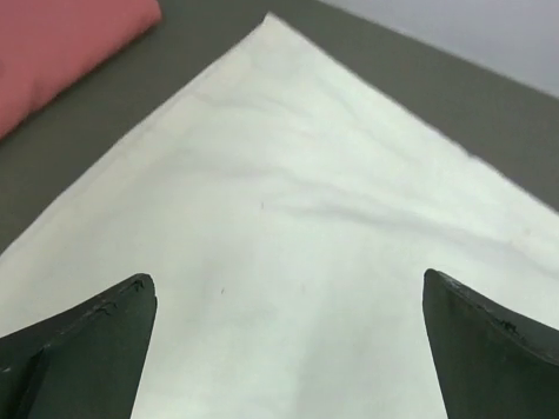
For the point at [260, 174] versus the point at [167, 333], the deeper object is the point at [260, 174].
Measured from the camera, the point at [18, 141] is 334 mm away.
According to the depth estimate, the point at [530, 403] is 80 mm from the camera.
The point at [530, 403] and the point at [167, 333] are 245 mm apart.
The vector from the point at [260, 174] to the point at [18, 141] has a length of 177 mm.
